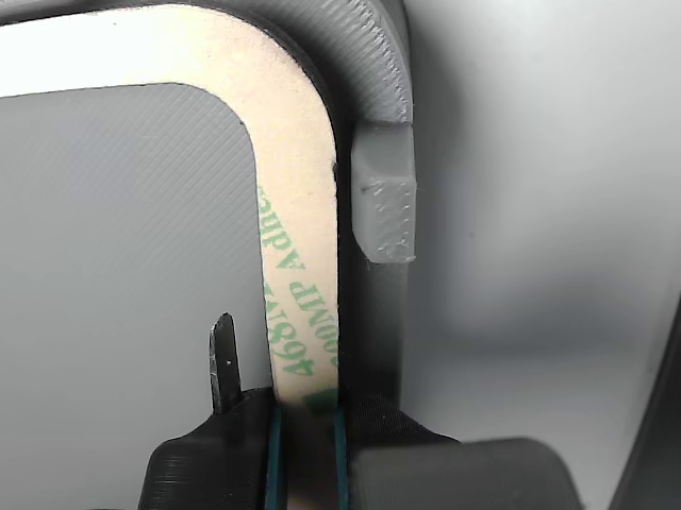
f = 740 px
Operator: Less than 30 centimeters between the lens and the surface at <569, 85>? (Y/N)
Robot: Y
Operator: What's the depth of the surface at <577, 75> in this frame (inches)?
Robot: Approximately 5.4 inches.
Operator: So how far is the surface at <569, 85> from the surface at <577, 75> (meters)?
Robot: approx 0.003 meters
